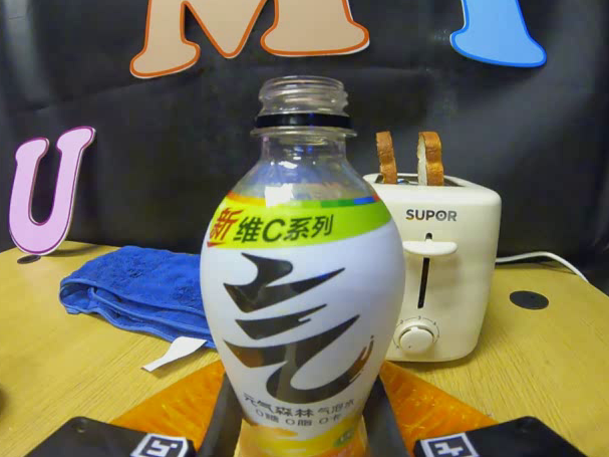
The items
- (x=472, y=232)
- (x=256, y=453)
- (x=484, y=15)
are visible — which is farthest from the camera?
(x=484, y=15)

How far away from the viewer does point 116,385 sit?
0.719 feet

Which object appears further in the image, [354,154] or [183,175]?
[183,175]

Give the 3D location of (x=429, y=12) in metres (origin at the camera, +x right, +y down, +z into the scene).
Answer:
(0.184, -0.359, 0.347)

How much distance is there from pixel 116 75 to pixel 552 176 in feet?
2.53

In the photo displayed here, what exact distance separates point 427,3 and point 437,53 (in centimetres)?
9.7

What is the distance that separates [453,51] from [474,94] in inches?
3.13

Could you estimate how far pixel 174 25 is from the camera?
382 mm

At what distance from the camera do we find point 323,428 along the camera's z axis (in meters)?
0.09

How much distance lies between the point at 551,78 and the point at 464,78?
15.7 cm

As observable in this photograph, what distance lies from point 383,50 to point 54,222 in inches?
28.16

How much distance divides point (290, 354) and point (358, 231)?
0.04 m

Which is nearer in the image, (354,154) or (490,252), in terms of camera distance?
(490,252)

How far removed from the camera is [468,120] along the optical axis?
404 mm

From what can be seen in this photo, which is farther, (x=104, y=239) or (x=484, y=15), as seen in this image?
(x=104, y=239)

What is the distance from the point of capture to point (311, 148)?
0.264 ft

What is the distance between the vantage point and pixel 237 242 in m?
0.07

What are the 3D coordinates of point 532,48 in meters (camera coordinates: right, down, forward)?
(0.353, -0.314, 0.330)

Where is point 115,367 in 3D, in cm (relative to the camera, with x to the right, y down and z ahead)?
(-18.2, 15.2, 24.6)

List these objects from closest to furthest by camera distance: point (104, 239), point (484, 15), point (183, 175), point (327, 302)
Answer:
point (327, 302), point (484, 15), point (183, 175), point (104, 239)

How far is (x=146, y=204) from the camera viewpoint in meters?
0.57

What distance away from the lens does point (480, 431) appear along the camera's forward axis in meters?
0.06

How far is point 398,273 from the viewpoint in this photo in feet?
0.26
